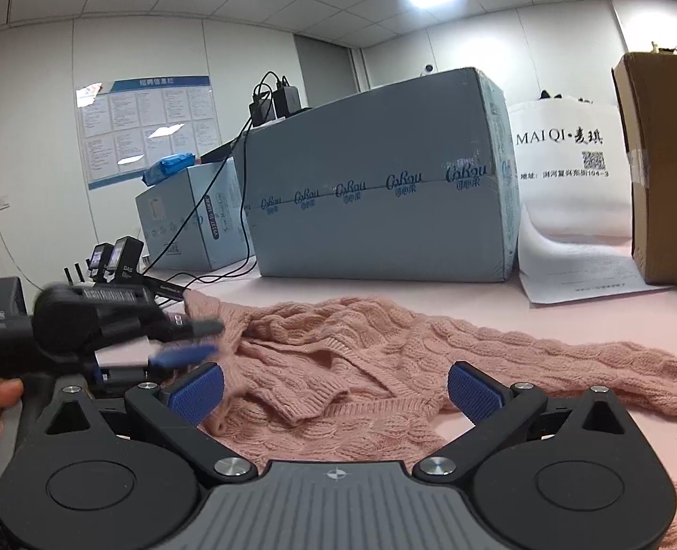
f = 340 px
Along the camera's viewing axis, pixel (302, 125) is 0.519 meters out.
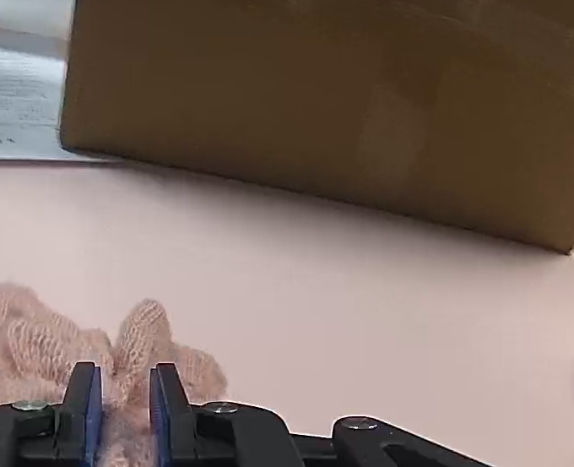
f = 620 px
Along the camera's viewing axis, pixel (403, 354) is 0.313 meters out.
